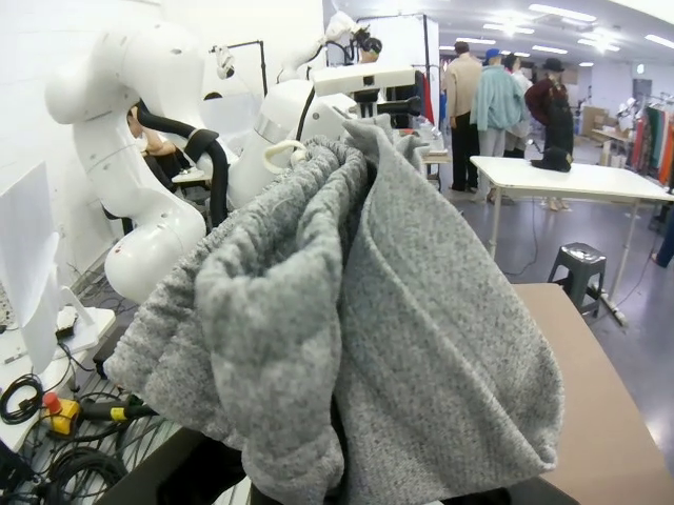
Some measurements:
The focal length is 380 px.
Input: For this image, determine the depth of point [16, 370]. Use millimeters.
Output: About 712 millimeters from the camera.
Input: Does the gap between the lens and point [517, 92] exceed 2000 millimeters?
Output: yes
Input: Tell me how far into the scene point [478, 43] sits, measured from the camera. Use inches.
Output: 205.9 inches.
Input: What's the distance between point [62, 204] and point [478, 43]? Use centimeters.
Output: About 614.5 centimeters, straight-line.
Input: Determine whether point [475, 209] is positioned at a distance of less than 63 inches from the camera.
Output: no
